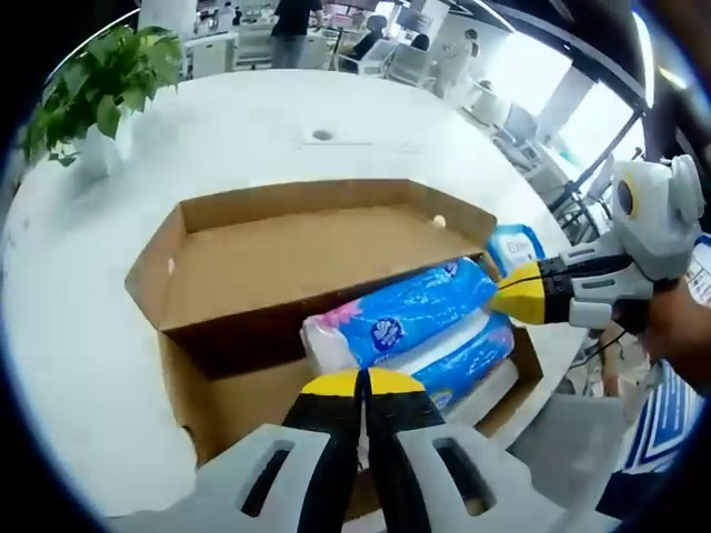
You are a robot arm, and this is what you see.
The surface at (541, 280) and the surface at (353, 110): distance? They're about 577 mm apart.
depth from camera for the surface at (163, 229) Its depth is about 146 mm.
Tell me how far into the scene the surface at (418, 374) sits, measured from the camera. 119 mm from the camera.
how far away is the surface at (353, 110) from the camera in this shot 510 mm, roughly.
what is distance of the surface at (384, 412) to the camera About 67 mm.
